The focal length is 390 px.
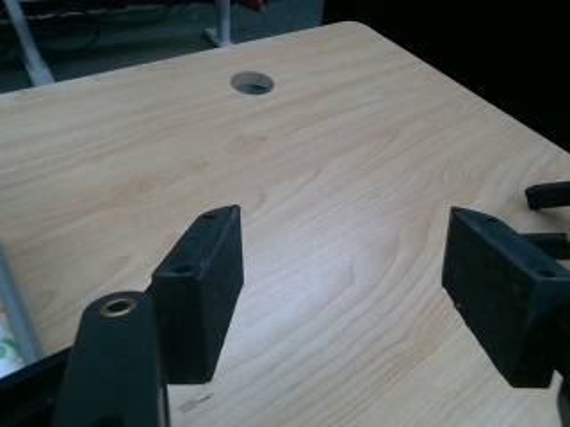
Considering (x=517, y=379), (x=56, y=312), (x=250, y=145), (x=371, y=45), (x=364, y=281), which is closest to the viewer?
(x=517, y=379)

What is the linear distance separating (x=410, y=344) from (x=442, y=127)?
0.271 m

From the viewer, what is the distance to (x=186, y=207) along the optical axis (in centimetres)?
31.4

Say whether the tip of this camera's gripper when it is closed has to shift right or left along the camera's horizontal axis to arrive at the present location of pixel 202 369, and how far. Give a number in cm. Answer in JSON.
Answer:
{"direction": "left", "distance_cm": 3.2}

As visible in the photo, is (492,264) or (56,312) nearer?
(492,264)

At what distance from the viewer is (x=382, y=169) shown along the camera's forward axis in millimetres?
370

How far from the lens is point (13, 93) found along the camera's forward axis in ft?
1.248

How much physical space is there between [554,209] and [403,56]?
291 mm

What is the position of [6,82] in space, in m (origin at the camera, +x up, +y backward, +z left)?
(0.446, -1.362, 0.946)

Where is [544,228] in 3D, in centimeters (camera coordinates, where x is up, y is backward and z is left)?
(-1.4, -34.4, -24.1)

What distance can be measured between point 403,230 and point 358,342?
4.37 inches

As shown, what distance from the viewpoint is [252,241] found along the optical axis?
11.82 inches

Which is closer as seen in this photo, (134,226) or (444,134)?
(134,226)

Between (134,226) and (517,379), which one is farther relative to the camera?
(134,226)

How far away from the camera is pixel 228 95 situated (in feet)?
1.380

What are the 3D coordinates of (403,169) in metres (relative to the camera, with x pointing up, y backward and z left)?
(0.043, -0.374, -0.117)

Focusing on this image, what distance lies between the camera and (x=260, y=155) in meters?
0.363

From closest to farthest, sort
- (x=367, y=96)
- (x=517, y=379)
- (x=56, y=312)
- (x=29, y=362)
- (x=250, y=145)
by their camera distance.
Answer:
(x=517, y=379), (x=29, y=362), (x=56, y=312), (x=250, y=145), (x=367, y=96)

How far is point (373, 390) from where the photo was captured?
23.6cm

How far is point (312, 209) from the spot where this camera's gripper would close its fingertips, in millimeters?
215

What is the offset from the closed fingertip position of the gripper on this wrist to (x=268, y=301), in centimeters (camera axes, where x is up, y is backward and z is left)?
(-5.3, -15.6, 2.7)

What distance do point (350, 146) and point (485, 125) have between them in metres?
0.183

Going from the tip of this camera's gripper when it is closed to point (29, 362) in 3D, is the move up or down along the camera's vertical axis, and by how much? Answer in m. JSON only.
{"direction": "down", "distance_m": 0.047}

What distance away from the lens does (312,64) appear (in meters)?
0.484

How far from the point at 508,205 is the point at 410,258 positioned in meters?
0.134

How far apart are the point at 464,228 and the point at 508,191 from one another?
1.102 feet

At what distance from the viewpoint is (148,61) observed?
5.150 feet
